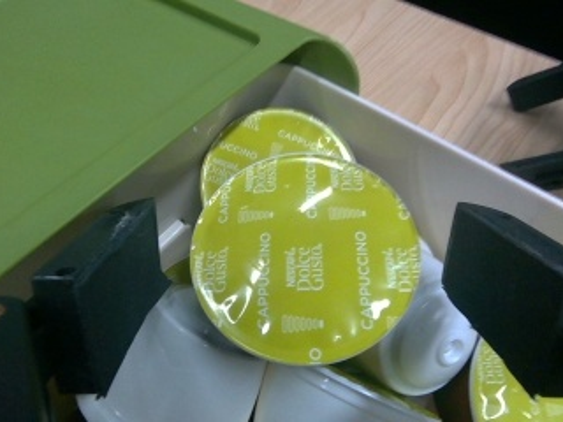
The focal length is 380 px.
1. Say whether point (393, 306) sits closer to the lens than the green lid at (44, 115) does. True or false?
True.
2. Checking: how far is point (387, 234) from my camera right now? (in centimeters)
8.9 cm.
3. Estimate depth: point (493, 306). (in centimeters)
7.6 cm.
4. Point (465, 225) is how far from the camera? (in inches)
3.3 in.
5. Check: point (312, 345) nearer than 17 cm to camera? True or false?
True.
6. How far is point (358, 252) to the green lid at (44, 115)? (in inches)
3.6 in.
